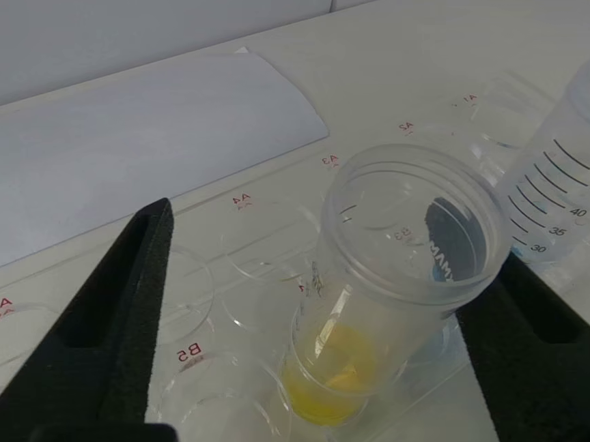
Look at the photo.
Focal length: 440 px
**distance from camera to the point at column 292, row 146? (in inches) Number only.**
10.1

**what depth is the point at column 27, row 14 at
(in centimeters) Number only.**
23.1

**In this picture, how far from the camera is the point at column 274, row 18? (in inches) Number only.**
13.1

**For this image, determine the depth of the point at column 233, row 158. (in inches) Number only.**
9.7

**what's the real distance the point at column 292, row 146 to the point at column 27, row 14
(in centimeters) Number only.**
16.2

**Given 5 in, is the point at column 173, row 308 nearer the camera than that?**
no

